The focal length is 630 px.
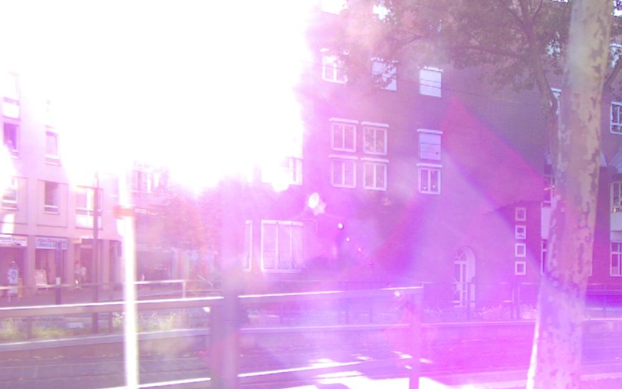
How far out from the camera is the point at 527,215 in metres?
35.7

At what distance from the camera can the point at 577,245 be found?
4669 millimetres

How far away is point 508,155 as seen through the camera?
34.4 metres

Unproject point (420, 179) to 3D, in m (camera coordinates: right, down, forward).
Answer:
(6.64, -0.90, 37.43)

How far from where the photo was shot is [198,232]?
158 ft

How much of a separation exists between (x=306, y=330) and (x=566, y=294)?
8989mm

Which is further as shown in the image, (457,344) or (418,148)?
(418,148)

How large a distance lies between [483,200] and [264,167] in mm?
12173

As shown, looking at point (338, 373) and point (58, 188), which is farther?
point (58, 188)

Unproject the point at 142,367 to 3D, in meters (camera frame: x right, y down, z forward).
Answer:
(-2.55, 2.52, 9.65)

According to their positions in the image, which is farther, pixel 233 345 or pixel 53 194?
pixel 53 194

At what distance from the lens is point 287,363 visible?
31.9 ft

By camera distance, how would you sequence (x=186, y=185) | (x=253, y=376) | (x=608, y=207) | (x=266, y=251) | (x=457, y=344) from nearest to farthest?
(x=253, y=376)
(x=457, y=344)
(x=266, y=251)
(x=608, y=207)
(x=186, y=185)

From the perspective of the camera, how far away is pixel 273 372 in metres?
8.94

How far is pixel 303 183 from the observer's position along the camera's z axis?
31.4 m

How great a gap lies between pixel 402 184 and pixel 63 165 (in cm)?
1976

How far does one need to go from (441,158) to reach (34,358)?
1045 inches

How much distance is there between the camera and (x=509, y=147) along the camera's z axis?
34.4m

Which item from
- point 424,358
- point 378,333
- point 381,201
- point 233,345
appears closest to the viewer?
point 233,345

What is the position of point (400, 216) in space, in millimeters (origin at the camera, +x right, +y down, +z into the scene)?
(4794, 1087, 32864)

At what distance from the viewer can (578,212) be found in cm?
468

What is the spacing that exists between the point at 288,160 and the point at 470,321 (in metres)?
17.9

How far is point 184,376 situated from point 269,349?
348 cm
